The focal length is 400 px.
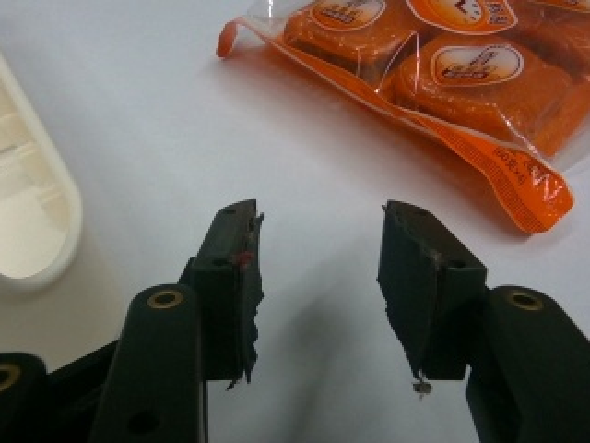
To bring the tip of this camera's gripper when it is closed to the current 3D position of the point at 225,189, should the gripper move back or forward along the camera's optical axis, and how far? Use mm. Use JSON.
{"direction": "forward", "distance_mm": 49}

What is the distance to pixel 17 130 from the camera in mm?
157

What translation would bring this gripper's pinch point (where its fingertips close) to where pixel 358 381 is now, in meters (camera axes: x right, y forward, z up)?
(0.012, 0.007, -0.045)

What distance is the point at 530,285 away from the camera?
0.456 ft

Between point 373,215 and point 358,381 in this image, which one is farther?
point 373,215

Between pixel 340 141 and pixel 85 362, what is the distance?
13.9 centimetres

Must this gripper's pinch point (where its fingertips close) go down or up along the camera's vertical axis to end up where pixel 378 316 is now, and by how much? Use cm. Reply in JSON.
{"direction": "down", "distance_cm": 2.9}

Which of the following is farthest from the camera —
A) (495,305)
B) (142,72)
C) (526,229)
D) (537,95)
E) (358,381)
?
(142,72)

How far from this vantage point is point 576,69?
19.4 cm

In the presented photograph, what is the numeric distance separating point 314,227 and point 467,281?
0.275 ft

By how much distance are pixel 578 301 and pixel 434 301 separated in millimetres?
96

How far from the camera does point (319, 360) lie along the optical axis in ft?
0.400

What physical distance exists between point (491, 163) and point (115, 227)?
0.136 m

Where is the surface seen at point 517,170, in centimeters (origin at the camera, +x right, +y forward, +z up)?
(7.6, 13.8, 1.7)

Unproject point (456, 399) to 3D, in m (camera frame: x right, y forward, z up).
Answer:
(0.047, 0.117, -0.052)

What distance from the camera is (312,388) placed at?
117 mm

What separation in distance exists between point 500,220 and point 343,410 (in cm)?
9.4

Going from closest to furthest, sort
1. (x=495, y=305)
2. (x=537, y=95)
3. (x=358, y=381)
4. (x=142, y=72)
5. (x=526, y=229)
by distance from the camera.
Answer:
1. (x=495, y=305)
2. (x=358, y=381)
3. (x=526, y=229)
4. (x=537, y=95)
5. (x=142, y=72)

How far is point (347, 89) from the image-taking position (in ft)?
0.568

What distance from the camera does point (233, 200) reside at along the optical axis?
0.516ft

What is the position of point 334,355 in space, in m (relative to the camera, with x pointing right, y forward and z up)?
(0.012, 0.123, -0.041)

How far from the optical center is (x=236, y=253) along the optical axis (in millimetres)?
77

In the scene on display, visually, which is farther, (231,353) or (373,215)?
(373,215)

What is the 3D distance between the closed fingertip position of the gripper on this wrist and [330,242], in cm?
3.6

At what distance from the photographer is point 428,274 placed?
2.91 inches

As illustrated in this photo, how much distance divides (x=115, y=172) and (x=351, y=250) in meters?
0.101

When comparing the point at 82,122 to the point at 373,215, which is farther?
the point at 82,122
